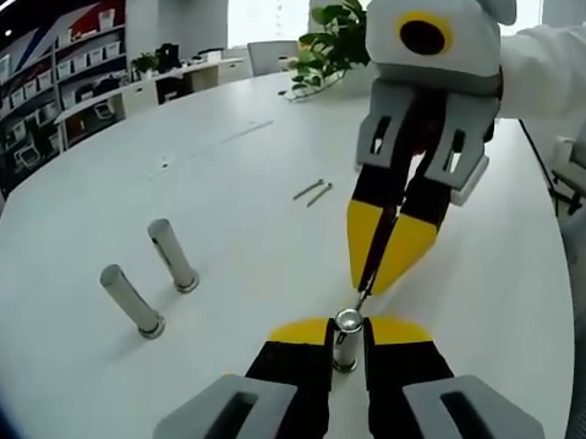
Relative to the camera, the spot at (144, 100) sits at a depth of 85.9 inches.
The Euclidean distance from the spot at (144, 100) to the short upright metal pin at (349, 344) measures 114.7 inches.
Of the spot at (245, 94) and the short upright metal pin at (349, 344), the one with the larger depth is the spot at (245, 94).
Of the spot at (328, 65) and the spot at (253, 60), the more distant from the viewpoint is the spot at (253, 60).
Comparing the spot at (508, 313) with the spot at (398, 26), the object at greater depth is the spot at (508, 313).
